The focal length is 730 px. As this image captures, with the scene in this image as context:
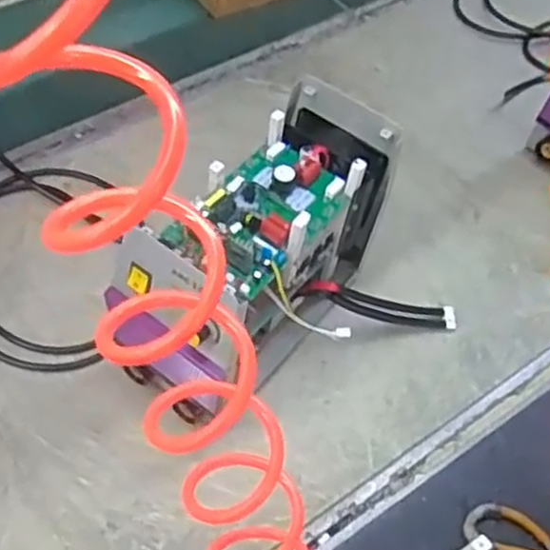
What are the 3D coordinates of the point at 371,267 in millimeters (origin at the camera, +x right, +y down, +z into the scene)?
(122, -8, 946)

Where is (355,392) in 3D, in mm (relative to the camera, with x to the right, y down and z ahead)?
(93, 137, 851)

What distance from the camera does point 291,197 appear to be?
0.755 meters

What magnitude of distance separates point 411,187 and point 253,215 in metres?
0.378

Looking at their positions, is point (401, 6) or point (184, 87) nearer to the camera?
point (184, 87)

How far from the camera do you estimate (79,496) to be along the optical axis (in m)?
0.739

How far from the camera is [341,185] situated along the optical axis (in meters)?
0.762

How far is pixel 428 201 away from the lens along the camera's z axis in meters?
1.028

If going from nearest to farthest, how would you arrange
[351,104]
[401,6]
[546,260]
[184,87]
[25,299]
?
1. [351,104]
2. [25,299]
3. [546,260]
4. [184,87]
5. [401,6]

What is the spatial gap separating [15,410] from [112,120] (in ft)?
1.481

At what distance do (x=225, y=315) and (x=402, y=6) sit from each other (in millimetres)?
1041

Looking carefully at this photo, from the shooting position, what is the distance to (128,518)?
73.3 centimetres

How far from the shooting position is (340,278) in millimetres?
924

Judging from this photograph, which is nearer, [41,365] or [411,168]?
[41,365]

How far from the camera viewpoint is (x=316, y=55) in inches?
46.29

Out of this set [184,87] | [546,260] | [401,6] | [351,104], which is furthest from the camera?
[401,6]

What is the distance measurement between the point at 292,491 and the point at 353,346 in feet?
1.298

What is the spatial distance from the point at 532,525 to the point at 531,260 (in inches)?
14.29

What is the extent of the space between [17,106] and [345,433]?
627 millimetres

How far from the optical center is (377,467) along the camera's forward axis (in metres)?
0.802

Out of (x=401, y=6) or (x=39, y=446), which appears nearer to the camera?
(x=39, y=446)

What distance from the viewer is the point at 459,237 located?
3.274ft

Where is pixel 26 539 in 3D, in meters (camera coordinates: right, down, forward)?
(-0.250, 0.266, 0.709)
